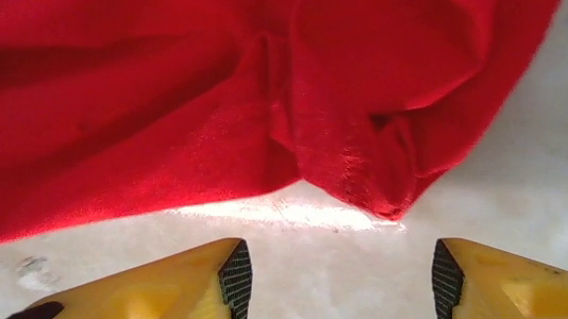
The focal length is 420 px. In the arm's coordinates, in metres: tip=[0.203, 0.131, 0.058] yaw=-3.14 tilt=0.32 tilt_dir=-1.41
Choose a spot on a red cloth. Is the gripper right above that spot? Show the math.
Red cloth: at (237, 19)
Going straight down, the gripper lands at: (349, 186)
Error right in the picture ≈ -0.034 m
Error up in the picture ≈ 0.055 m
Picture right, in the arm's axes = (cos(yaw), sin(yaw)) = (cos(-3.14), sin(-3.14)) = (-1.000, -0.002)
Picture up, in the arm's axes = (-sin(yaw), cos(yaw)) = (0.002, -1.000)
Move = error right · picture right + error up · picture up = -0.034 · (-1.000, -0.002) + 0.055 · (0.002, -1.000) = (0.034, -0.055) m
Goal = tip + move = (0.203, 0.131) + (0.034, -0.055) = (0.237, 0.076) m
Distance to move = √(0.034² + (-0.055)²) = 0.065 m
Lined up (within 0.02 m)? 0.065 ≥ 0.02, so no
